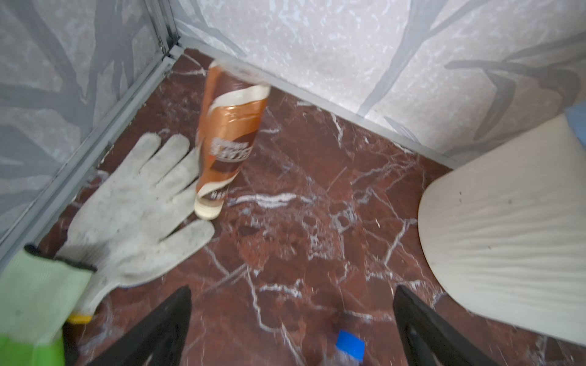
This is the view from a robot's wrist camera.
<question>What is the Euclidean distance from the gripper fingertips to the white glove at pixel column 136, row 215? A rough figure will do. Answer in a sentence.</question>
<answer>The distance separating the white glove at pixel column 136, row 215 from the fingertips is 24 cm.</answer>
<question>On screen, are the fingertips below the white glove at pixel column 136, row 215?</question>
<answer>Yes.</answer>
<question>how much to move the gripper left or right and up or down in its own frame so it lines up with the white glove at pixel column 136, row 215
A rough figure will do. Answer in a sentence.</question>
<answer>The sideways and vertical offset from the gripper's axis to the white glove at pixel column 136, row 215 is 19 cm to the left and 6 cm down.</answer>
